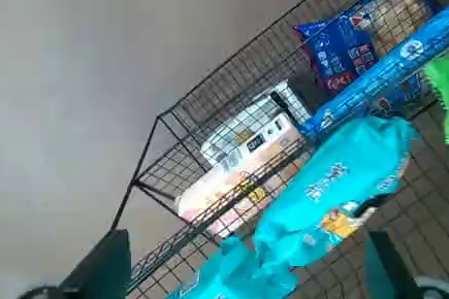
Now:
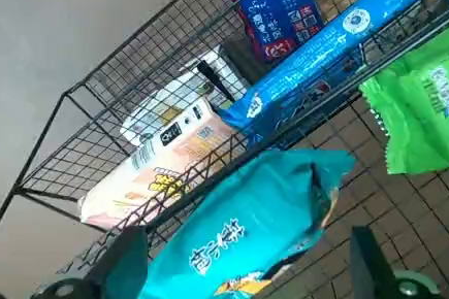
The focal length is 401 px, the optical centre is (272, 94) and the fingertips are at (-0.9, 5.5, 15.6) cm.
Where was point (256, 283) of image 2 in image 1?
[348, 223]
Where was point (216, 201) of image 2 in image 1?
[325, 151]
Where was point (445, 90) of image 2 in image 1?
out of view
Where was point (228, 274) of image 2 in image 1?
[334, 202]
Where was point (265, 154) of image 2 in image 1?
[360, 118]
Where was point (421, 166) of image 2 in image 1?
out of view
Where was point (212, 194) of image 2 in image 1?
[321, 147]
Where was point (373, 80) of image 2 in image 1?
[433, 66]
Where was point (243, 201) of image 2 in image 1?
[346, 150]
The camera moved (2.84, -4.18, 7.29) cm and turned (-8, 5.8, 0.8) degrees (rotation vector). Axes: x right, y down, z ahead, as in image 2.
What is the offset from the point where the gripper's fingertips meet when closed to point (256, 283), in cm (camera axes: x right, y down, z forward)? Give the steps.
In image 1: (348, 223)
Lens distortion: small
Without the rotation = (348, 223) rotated by (8, -5.8, -0.8) degrees = (306, 161)
Parallax in y = 161 − 283 = -122 px
Pixels from centre = 161 − 94 = 67 px
Depth = (focal length × move down − pixels from centre × move ahead) / parallax = (401 × (-4.18) − 67 × 7.29) / (-122) = (-1676.18 − 488.43) / (-122) = -2164.61 / (-122) = 17.7 cm
Right of the camera = (x − centre x) × depth / focal length = (256 − 272) × 17.7 / 401 = -0.7 cm
Down from the camera = (y − centre y) × depth / focal length = (283 − 94) × 17.7 / 401 = 8.3 cm
Offset = (right, down, depth) − fingertips = (-0.7, 8.3, 17.7) − (-0.9, 5.5, 15.6) = (0.2, 2.8, 2.1) cm
Between the fingers? no
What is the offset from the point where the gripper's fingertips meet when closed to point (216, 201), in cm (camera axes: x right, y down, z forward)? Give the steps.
In image 1: (325, 151)
Lens distortion: small
Without the rotation = (325, 151) rotated by (8, -5.8, -0.8) degrees = (284, 94)
Parallax in y = 94 − 201 = -107 px
Pixels from centre = 94 − 94 = 0 px
Depth = (focal length × move down − pixels from centre × move ahead) / parallax = (401 × (-4.18) − 0 × 7.29) / (-107) = (-1676.18 − 0) / (-107) = -1676.18 / (-107) = 15.7 cm
Right of the camera = (x − centre x) × depth / focal length = (216 − 272) × 15.7 / 401 = -2.2 cm
Down from the camera = (y − centre y) × depth / focal length = (201 − 94) × 15.7 / 401 = 4.2 cm
Offset = (right, down, depth) − fingertips = (-2.2, 4.2, 15.7) − (-0.9, 5.5, 15.6) = (-1.3, -1.3, 0.1) cm
Between the fingers? maybe
